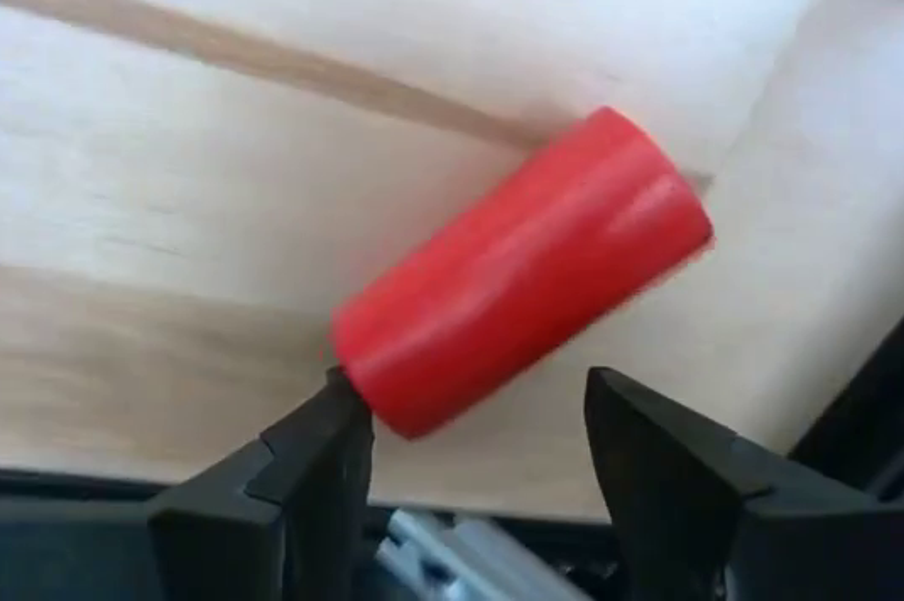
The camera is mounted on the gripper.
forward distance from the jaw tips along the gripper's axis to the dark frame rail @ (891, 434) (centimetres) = 3
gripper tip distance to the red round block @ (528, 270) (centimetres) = 3
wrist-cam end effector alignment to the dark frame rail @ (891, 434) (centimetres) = 12 to the right, then 3 down
